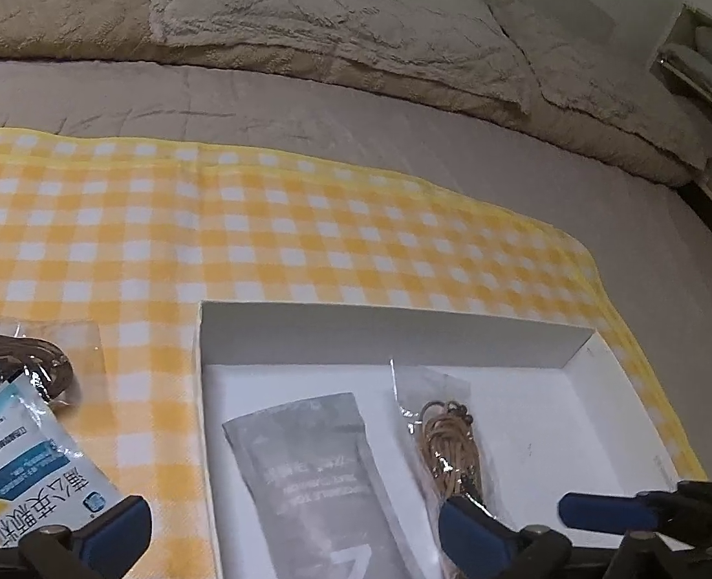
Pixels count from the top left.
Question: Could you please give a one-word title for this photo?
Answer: Packets

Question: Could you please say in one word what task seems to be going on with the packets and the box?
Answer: Sorting

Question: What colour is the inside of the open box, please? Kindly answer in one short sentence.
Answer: The inside of the open box is white.

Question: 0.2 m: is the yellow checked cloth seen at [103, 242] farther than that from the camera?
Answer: Yes.

